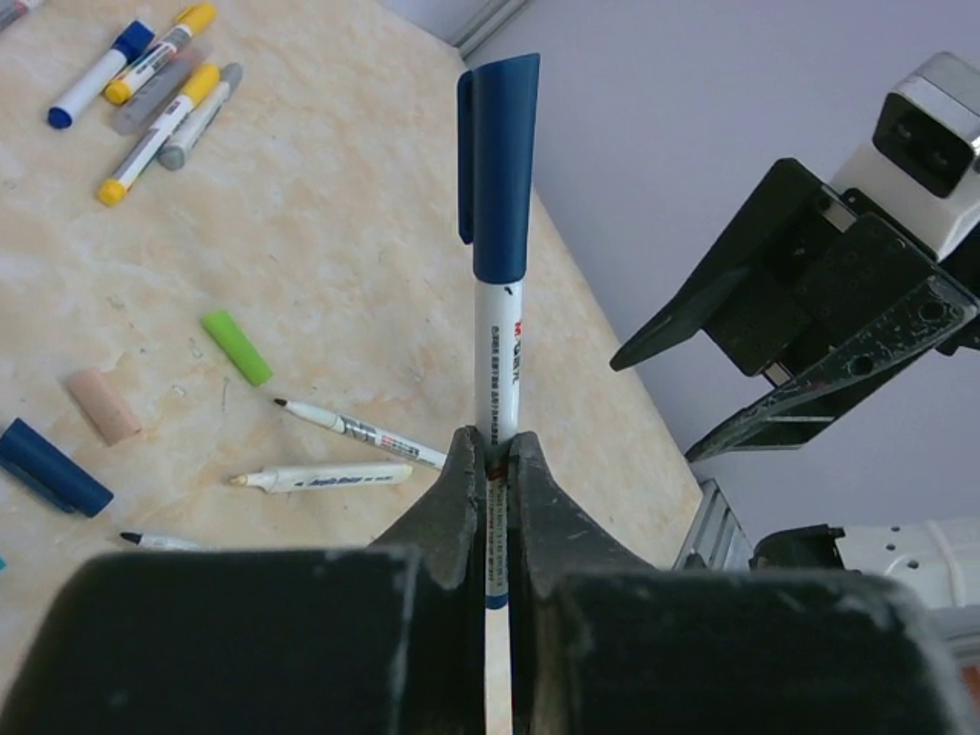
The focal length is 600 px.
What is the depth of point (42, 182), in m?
0.262
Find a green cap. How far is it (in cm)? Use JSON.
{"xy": [219, 325], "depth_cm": 29.2}
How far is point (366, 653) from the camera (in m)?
0.031
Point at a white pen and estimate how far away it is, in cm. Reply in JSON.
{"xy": [362, 473], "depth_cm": 32.0}
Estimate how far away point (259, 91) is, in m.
0.423
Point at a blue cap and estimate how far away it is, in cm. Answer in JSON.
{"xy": [495, 92], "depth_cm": 9.8}
